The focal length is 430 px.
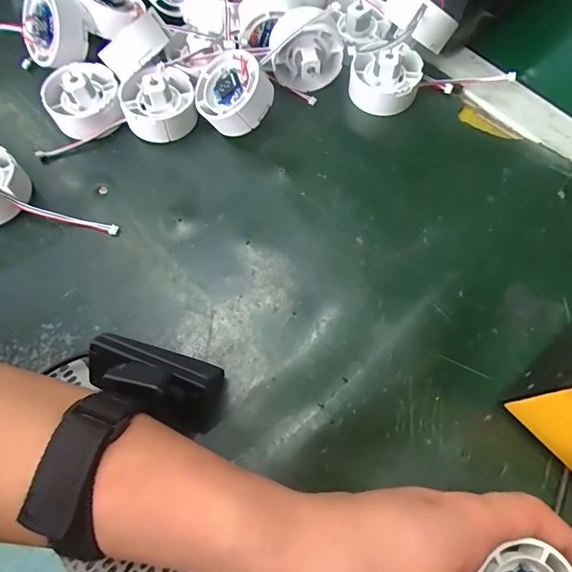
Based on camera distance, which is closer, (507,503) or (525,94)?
(507,503)

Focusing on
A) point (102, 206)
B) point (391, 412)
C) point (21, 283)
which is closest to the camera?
point (391, 412)

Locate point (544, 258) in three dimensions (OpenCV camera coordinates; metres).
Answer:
(0.174, -0.018, 0.288)

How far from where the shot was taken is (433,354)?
260 mm

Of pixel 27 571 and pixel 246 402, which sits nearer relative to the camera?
pixel 246 402

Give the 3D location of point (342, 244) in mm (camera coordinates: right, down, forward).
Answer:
(39, -28, 293)

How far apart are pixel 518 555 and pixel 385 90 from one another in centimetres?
30.9

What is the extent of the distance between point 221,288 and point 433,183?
172 millimetres

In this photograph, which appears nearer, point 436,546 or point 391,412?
point 436,546

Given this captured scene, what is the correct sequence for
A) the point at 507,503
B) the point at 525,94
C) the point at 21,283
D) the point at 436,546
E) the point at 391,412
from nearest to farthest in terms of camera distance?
1. the point at 436,546
2. the point at 507,503
3. the point at 391,412
4. the point at 21,283
5. the point at 525,94

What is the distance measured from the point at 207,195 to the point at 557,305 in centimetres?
24.7

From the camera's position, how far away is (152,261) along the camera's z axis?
0.941 feet

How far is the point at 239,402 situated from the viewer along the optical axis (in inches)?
9.97

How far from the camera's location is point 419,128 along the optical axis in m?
0.334

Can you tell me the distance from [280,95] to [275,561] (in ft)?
1.032

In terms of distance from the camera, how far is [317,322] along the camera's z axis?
27.2 centimetres

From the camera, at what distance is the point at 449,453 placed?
24.5 cm

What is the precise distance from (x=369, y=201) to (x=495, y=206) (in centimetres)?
8.9

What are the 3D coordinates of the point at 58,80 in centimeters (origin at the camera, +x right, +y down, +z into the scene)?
(-16.7, -15.0, 31.3)

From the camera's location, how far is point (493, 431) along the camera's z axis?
249 mm

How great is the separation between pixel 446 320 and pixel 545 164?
0.150 meters

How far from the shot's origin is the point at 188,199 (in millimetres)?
309

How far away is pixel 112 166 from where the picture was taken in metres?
0.322
